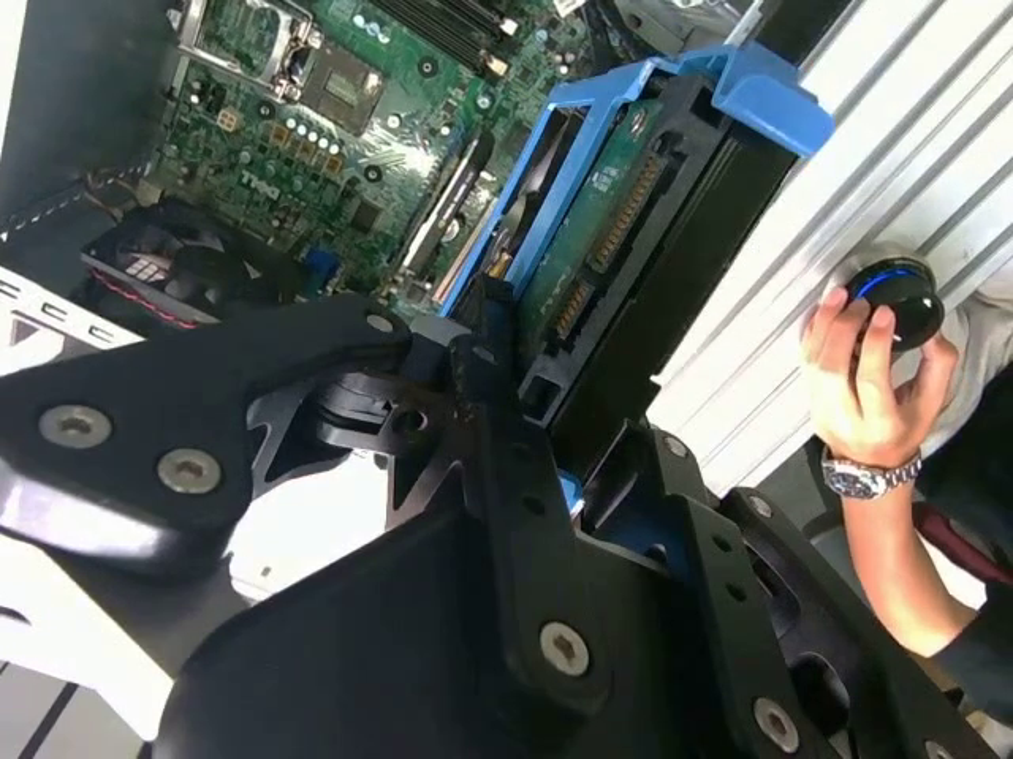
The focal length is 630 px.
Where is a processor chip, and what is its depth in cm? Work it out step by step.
Location: (342, 90)
Edge pixels: (310, 72), (375, 105)
Size in pixels = √((375 - 310)² + (105 - 72)²) = 73 px
Actual size ≈ 4.2 cm
Depth = focal length · actual size / size in pixels = 630 · 4.2 / 73 = 36.2 cm
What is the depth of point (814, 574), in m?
0.102
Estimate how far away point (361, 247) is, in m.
0.435
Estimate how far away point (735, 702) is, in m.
0.067
